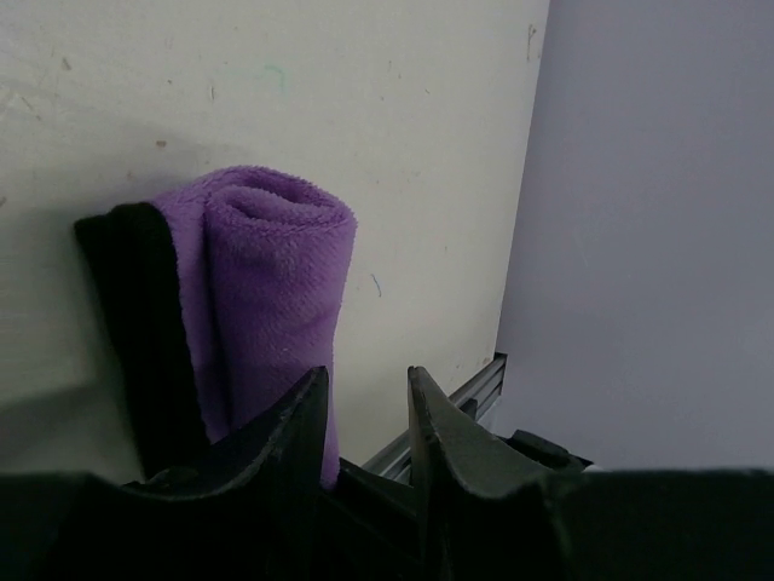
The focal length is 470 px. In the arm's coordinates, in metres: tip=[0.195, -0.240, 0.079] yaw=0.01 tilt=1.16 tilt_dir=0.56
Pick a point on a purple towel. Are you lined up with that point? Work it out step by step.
Purple towel: at (264, 239)
Where the gripper would land, going straight down: (196, 327)
Error right in the image ≈ -0.018 m (measured parallel to the ground, though from here the point appears right of the landing spot)
Error up in the image ≈ 0.044 m
Image right, in the arm's axes = (cos(yaw), sin(yaw)) = (cos(0.01), sin(0.01)) = (1.000, 0.010)
Image up, in the arm's axes = (-sin(yaw), cos(yaw)) = (-0.010, 1.000)
Move = error right × image right + error up × image up = -0.018 × (1.000, 0.010) + 0.044 × (-0.010, 1.000) = (-0.018, 0.044) m
Goal = tip + move = (0.195, -0.240) + (-0.018, 0.044) = (0.177, -0.196) m
Distance to move = √((-0.018)² + 0.044²) = 0.048 m
Lined up (within 0.02 m)? 0.048 ≥ 0.02, so no
